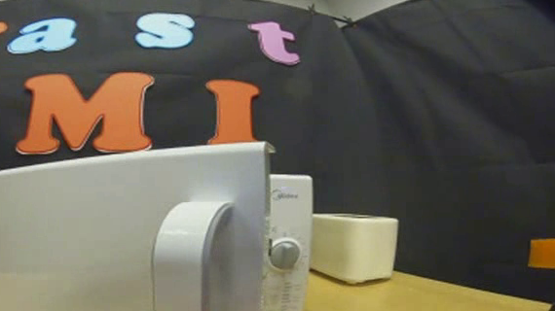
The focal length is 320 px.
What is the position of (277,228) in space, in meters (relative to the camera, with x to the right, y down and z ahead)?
(0.001, 0.092, 0.340)

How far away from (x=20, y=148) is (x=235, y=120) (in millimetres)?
608

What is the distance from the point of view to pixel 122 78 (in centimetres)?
79.6

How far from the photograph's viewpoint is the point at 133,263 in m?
0.14

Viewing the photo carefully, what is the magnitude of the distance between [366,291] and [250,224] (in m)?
0.46

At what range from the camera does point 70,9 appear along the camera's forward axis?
811 mm

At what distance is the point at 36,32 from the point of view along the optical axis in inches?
28.89

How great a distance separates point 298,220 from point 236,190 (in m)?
0.22

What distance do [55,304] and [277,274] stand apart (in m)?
0.24

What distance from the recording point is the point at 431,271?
2.436 ft

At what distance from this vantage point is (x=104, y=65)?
2.604ft

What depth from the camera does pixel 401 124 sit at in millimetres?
914

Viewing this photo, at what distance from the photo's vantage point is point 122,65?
81.7 centimetres

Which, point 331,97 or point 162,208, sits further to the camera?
point 331,97

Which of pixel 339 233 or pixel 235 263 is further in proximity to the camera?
pixel 339 233

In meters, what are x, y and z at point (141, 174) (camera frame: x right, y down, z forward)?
(-0.070, 0.010, 0.149)

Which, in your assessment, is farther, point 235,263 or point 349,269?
point 349,269

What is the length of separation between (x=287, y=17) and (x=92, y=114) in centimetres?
80.4

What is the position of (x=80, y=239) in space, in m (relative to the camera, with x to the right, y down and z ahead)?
(-0.115, 0.054, 0.149)

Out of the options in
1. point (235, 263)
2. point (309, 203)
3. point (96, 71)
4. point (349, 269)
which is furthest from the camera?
point (96, 71)

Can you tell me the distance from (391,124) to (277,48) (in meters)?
0.46

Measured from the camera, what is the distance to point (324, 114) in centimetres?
99.9

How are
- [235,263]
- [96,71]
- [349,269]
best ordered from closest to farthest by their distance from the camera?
[235,263], [349,269], [96,71]
